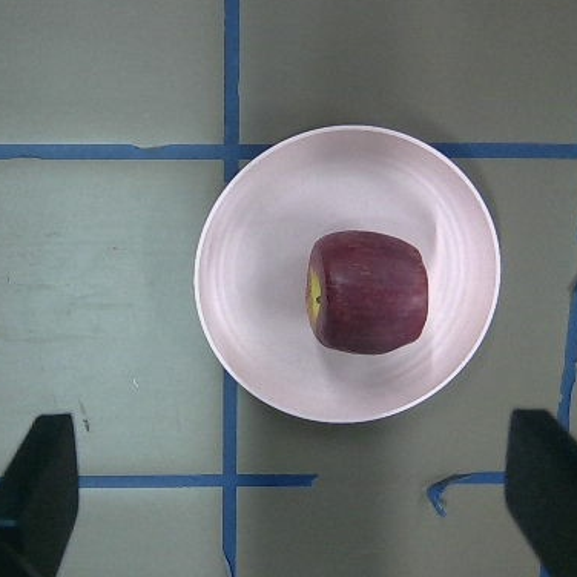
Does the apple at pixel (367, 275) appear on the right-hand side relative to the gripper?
Yep
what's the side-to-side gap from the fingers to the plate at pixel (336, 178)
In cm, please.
Right by 4.6 cm
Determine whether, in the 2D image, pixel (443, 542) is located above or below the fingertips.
Below
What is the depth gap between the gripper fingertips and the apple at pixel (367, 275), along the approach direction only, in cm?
25.1 cm
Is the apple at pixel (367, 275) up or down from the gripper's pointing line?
Down
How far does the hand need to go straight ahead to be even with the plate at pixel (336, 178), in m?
0.324 m
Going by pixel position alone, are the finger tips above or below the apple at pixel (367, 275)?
Below
